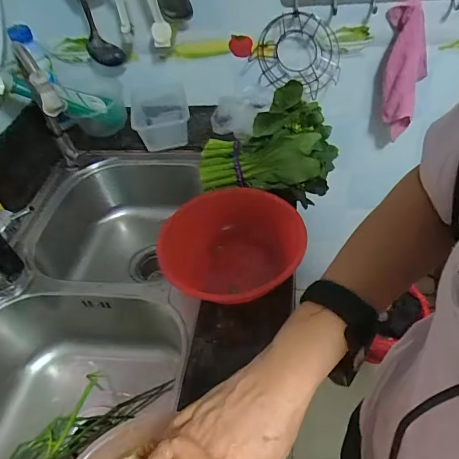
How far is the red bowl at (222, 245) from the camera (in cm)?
58.7
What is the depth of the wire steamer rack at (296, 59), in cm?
90.0
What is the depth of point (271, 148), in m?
0.594
